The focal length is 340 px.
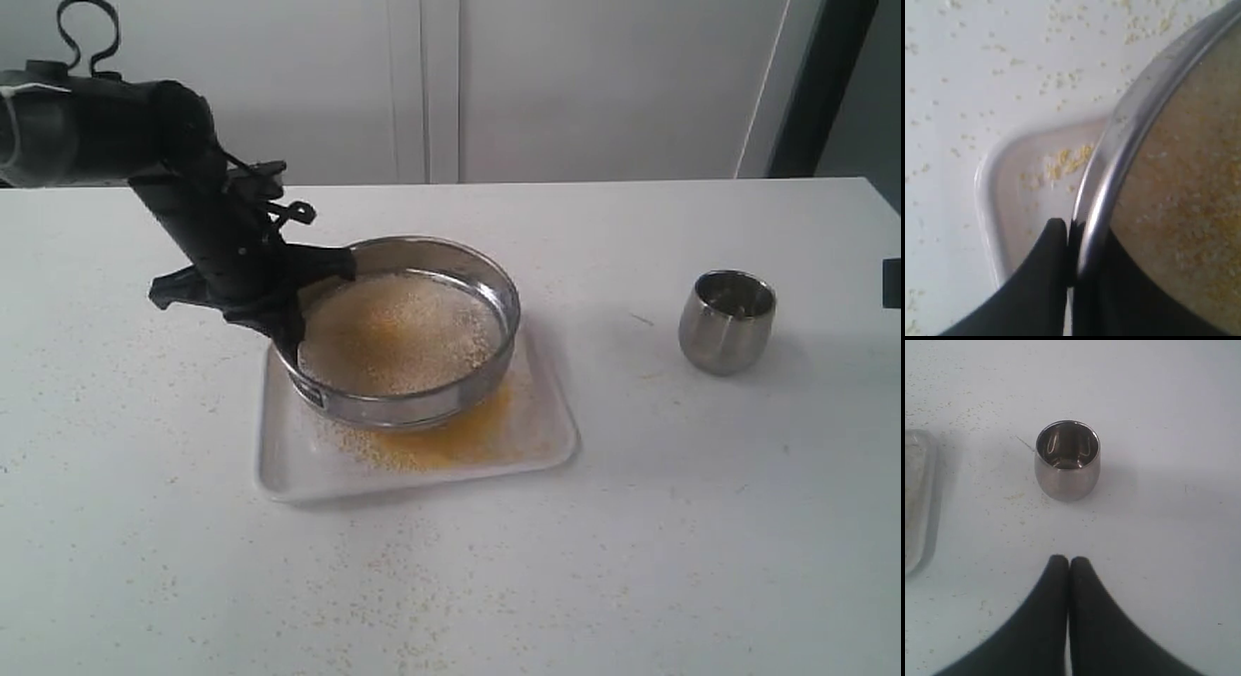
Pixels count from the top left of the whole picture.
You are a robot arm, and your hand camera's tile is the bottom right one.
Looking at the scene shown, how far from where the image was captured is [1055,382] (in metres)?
0.513

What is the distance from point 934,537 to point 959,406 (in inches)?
8.00

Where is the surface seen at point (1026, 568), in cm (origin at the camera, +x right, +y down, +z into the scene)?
(-5.0, 6.5, 37.6)

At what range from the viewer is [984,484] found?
1.400 feet

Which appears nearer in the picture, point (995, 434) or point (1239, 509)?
point (1239, 509)

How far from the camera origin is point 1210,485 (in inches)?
16.79

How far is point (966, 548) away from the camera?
0.386m

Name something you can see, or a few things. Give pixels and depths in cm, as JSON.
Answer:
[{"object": "steel cup", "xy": [1067, 460], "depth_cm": 42.1}]

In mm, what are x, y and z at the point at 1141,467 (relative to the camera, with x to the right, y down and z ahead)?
(87, -51, 439)

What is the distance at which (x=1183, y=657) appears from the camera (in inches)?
13.20

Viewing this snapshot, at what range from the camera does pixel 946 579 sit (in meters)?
0.370

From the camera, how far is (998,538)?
39.2 centimetres

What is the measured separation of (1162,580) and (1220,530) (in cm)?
9.4

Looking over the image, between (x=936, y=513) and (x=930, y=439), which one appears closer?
(x=936, y=513)

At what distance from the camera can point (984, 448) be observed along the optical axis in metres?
0.453

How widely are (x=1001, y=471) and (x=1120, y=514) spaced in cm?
15.9

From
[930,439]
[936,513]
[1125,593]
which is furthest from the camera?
[930,439]

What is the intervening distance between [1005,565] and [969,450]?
0.556 ft
